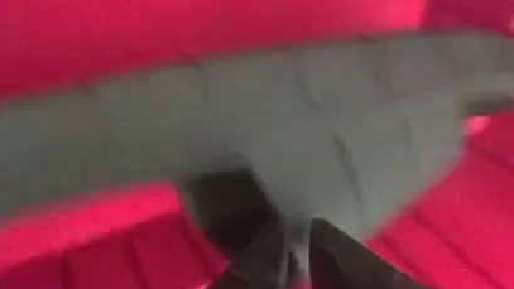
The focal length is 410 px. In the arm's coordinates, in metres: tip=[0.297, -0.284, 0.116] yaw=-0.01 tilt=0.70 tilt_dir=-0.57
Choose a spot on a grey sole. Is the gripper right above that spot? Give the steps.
Grey sole: pixel (225, 139)
Where the gripper would land: (248, 204)
Offset right in the picture ≈ 0.002 m
Offset up in the picture ≈ 0.014 m
Picture right, in the arm's axes = (cos(yaw), sin(yaw)) = (cos(-0.01), sin(-0.01)) = (1.000, -0.010)
Picture up, in the arm's axes = (-sin(yaw), cos(yaw)) = (0.010, 1.000)
Move = offset right * picture right + offset up * picture up = 0.002 * (1.000, -0.010) + 0.014 * (0.010, 1.000) = (0.002, 0.014) m
New position = tip + move = (0.297, -0.284) + (0.002, 0.014) = (0.299, -0.270) m
Length of the move = sqrt(0.002^2 + 0.014^2) = 0.014 m
Lined up (within 0.02 m)? 0.014 < 0.02, so yes
